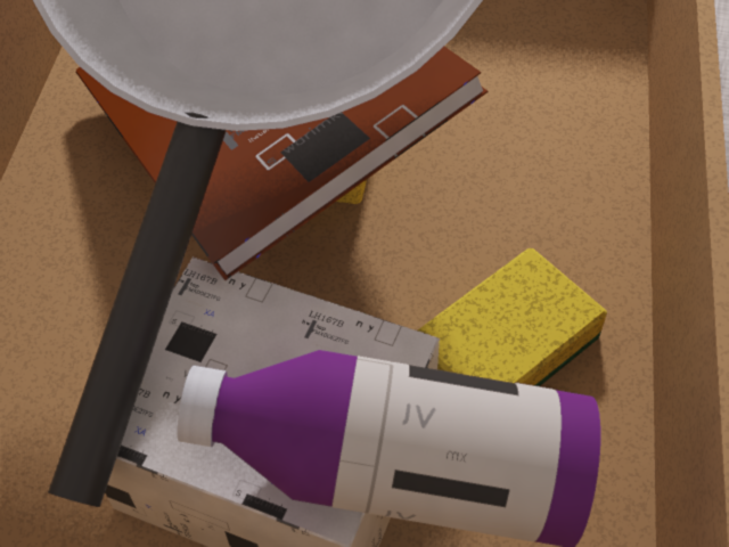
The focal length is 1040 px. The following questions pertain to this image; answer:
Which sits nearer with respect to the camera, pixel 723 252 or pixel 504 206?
pixel 723 252

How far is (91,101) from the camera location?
2.154 feet

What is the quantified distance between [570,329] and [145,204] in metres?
0.26

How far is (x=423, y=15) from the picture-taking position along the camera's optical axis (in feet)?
1.58

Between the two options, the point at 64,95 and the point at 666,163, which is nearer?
the point at 666,163

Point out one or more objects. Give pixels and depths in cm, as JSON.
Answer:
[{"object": "bottle", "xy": [407, 442], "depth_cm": 37.7}, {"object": "sponge", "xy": [517, 324], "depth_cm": 52.4}]

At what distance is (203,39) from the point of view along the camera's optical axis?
50.2 centimetres

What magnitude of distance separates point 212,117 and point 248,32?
0.208ft

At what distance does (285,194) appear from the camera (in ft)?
1.60

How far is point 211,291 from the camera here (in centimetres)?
48.3

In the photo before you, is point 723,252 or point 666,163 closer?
point 723,252

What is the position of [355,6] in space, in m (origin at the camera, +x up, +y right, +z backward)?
(0.126, -0.004, -0.489)

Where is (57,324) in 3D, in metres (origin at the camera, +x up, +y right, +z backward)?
(-0.027, -0.166, -0.560)

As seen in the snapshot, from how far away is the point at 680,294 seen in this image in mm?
487

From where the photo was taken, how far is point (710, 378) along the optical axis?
41.2cm

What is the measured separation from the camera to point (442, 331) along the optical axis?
0.52 m

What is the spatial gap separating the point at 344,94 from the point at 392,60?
0.03 m

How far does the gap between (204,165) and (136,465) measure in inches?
5.18
